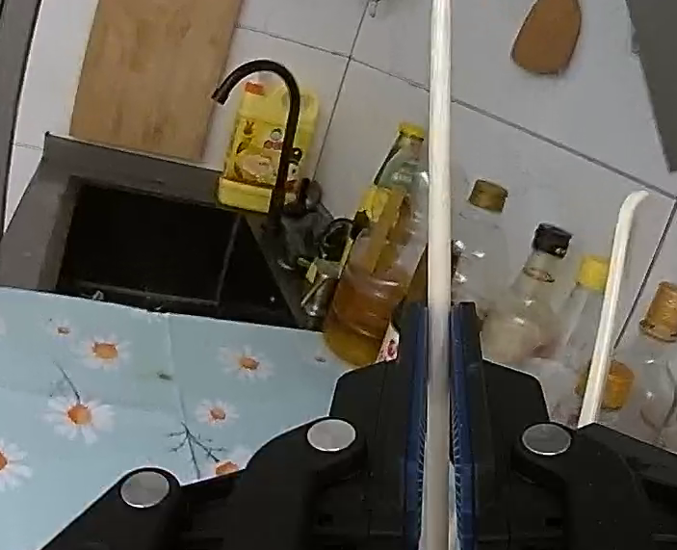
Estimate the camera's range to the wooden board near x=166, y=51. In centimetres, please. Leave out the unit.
96.6
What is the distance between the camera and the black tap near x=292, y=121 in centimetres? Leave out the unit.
95.5
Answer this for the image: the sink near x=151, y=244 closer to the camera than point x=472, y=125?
Nope.
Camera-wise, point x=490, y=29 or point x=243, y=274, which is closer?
point x=490, y=29
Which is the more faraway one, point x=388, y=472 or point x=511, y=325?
point x=511, y=325
